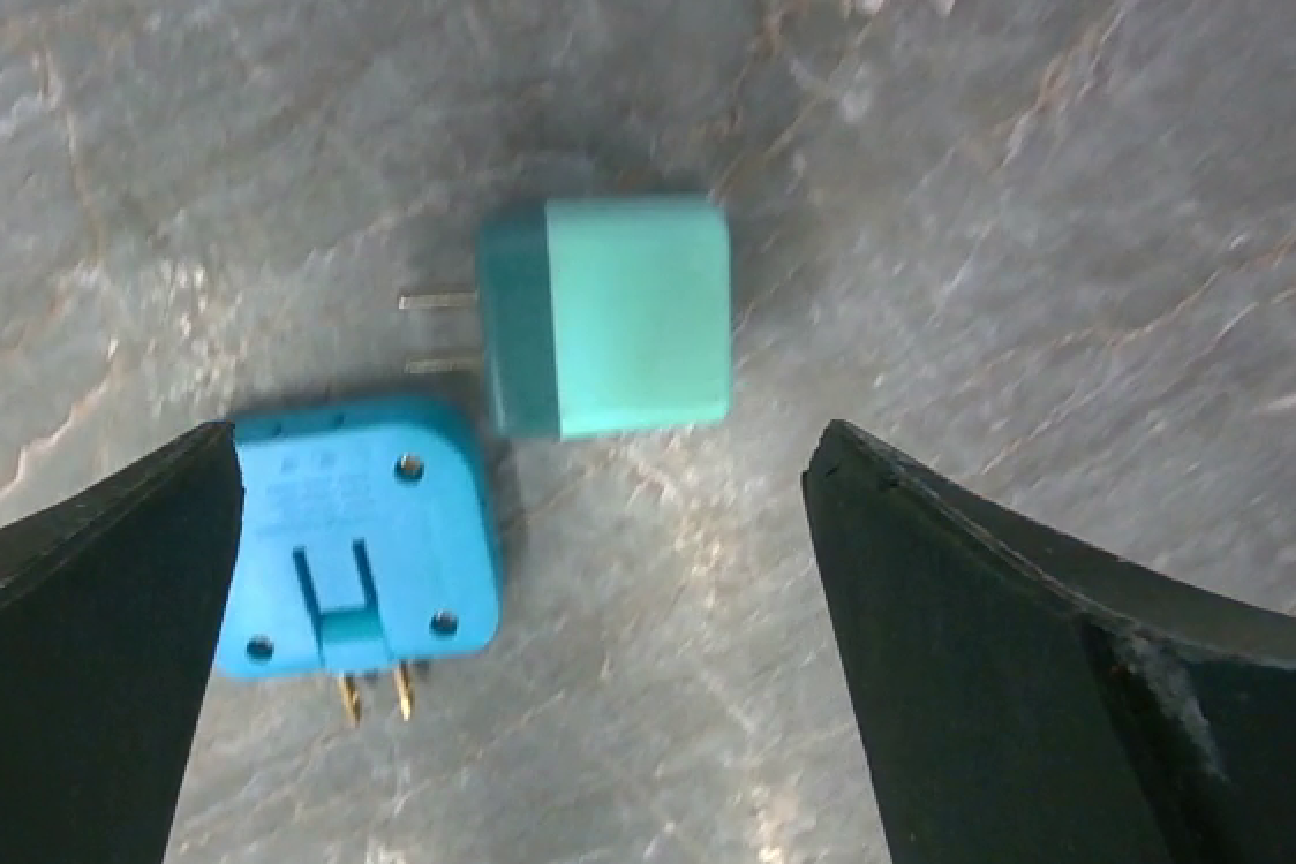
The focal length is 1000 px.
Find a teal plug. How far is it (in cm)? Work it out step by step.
Location: (603, 270)
Edges: (483, 322), (730, 312)
Apparent size = √((730 − 483)² + (322 − 312)²) = 247 px
Actual size ≈ 4.5 cm
Distance from the camera = focal length × actual size ÷ apparent size = 1000 × 4.5 ÷ 247 = 18.2 cm
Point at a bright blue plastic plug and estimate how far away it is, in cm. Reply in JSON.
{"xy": [365, 567], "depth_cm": 20.7}
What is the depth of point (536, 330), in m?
0.18
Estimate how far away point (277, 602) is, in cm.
20.7
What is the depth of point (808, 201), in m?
0.20
